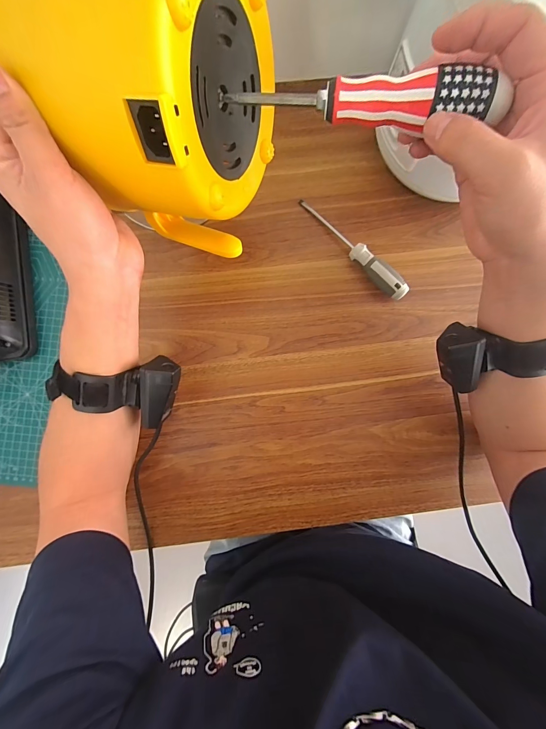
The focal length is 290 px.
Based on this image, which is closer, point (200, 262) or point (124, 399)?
point (124, 399)

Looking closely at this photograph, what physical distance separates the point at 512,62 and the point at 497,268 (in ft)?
0.397

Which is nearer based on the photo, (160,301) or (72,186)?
(72,186)

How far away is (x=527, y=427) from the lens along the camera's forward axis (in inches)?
11.04

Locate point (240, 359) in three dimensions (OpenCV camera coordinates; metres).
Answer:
(-0.042, -0.007, 0.381)

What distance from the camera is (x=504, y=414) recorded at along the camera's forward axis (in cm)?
29.1

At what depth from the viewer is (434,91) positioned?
0.179m

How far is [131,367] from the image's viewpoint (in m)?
0.280

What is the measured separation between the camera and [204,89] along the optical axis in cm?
18.6

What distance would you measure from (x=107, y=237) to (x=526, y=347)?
341 millimetres

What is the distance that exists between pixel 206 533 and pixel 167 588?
37.4cm

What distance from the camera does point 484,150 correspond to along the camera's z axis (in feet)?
0.548

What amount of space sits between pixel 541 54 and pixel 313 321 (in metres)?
0.271

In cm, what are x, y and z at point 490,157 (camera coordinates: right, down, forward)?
(12.5, -11.9, 16.7)

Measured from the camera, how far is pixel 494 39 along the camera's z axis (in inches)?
6.59

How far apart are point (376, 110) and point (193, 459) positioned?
38.1 centimetres

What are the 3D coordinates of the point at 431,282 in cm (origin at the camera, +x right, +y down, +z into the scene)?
(21.7, -11.2, 39.9)

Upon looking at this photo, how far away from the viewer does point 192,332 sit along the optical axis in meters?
0.383

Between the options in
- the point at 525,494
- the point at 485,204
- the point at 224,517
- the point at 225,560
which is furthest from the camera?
the point at 225,560

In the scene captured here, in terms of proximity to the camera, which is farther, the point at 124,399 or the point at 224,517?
the point at 224,517

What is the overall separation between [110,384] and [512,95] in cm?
35.5

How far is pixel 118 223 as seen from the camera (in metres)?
0.249

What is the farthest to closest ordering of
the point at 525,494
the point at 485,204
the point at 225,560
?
the point at 225,560
the point at 525,494
the point at 485,204
